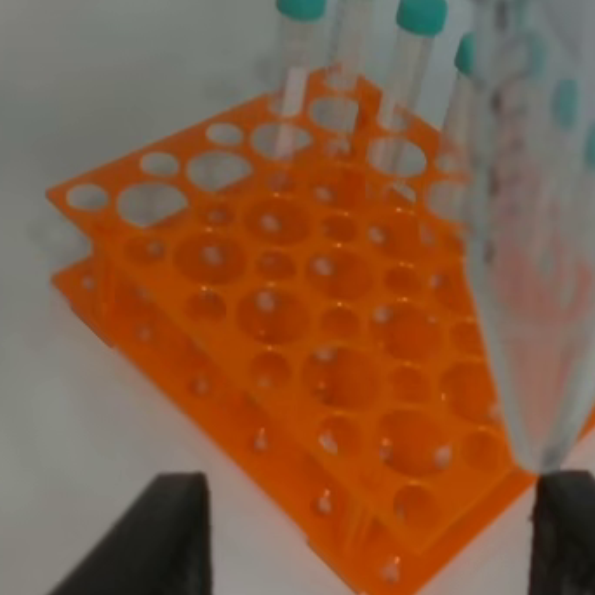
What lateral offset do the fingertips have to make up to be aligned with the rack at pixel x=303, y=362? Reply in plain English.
0.4 inches to the left or so.
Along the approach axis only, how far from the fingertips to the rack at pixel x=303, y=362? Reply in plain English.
Approx. 9.8 inches.
